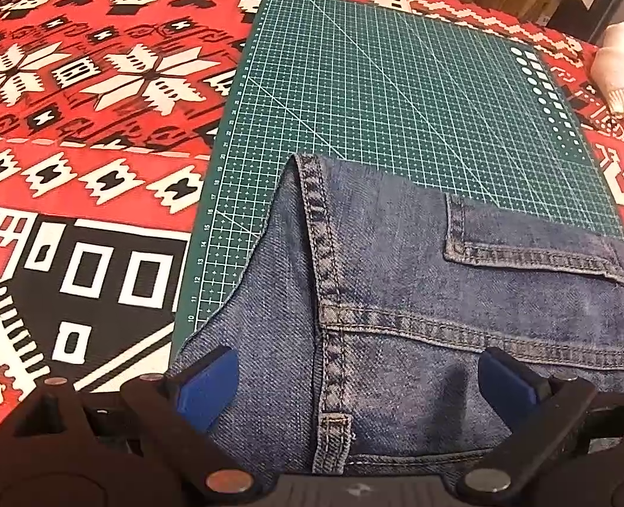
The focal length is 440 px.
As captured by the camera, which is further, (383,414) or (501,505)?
(383,414)

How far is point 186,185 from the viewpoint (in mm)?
241

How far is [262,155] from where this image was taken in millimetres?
257

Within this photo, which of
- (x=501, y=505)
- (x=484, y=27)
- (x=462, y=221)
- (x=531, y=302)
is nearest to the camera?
(x=501, y=505)

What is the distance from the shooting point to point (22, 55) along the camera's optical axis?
289 mm

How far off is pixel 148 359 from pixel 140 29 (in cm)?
28.2

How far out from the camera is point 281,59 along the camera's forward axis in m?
0.314

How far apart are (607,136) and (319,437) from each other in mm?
389

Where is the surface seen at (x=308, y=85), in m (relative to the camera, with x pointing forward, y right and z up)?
(0.301, -0.004, 0.121)

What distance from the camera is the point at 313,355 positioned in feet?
0.585

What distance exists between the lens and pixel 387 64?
334 mm

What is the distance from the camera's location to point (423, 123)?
0.298 m

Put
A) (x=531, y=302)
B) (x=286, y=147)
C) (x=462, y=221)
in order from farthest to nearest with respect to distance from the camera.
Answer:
(x=286, y=147) > (x=462, y=221) > (x=531, y=302)

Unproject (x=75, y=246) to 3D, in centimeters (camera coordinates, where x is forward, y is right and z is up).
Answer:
(21.0, -12.7, 0.4)

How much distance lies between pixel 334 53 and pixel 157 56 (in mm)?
142

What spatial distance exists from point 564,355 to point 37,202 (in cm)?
29.8

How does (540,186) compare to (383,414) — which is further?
(540,186)

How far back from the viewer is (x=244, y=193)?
24.1cm

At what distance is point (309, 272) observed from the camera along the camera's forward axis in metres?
0.198

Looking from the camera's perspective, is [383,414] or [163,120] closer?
[383,414]

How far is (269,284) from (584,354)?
0.159 m

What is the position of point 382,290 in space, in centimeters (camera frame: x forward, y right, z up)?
(18.5, 3.0, -1.6)

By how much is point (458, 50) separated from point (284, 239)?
0.291 meters
